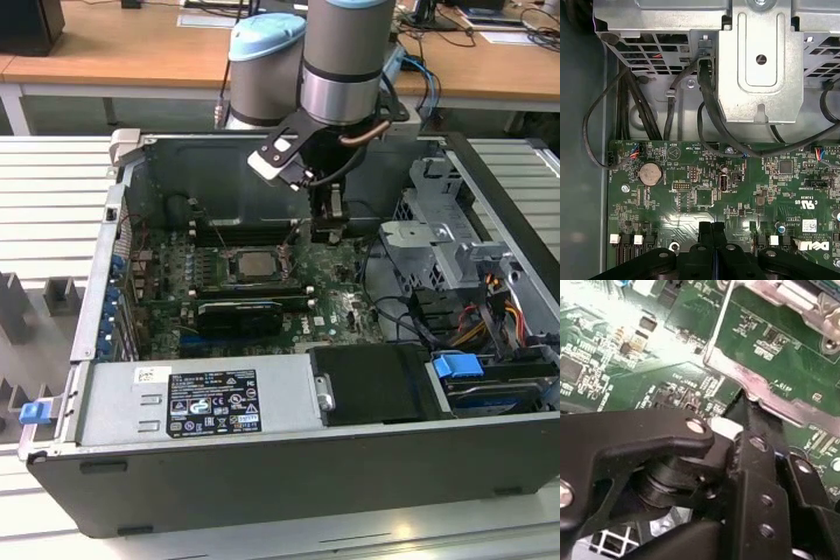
Input: How far back from the lens is the surface at (829, 465)?
Output: Close to 22.7 cm.
Input: How far do you reckon the surface at (681, 307) is from the cpu cover @ (797, 296)?
Output: Looks like 5.1 cm.
Input: How far away from the viewer does the cpu cover @ (797, 296) sit?
Output: Its depth is about 17.8 cm.
Input: What's the camera's distance to the surface at (641, 492)?
Output: The surface at (641, 492) sits about 10.9 cm away.
Input: Please report the distance between the lens and the surface at (681, 307).
Output: Roughly 18.8 cm from the viewpoint.
Input: From this vantage point, how far off is the surface at (832, 380)?
Output: 20.2 cm.
Input: Is the surface at (822, 374) nearer than 30 cm to the camera or not? Return a boolean.
Output: true
Input: distance the surface at (822, 374) and the surface at (764, 516)
Output: About 13.0 cm.
